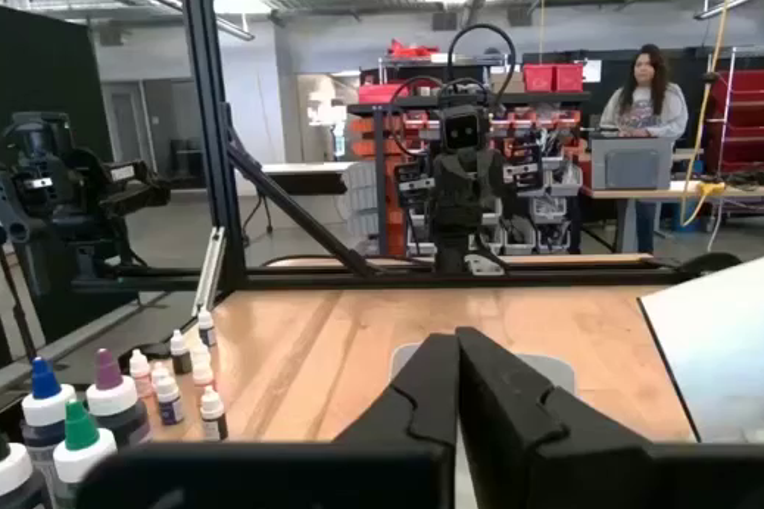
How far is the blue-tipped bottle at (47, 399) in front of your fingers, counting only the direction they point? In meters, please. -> 0.152 m forward.
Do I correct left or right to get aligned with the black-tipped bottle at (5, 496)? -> Left, I think.
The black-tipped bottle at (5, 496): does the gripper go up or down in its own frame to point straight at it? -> Shift down.
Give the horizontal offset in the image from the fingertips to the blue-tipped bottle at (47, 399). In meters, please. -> Something like 0.238 m to the left.
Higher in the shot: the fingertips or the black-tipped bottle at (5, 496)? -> In the shot, the fingertips appear higher than the black-tipped bottle at (5, 496).
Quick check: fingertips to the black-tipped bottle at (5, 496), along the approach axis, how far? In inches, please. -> 3.2 in or so.
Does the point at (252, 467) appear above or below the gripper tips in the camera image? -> In the camera image, the point at (252, 467) is below the gripper tips.
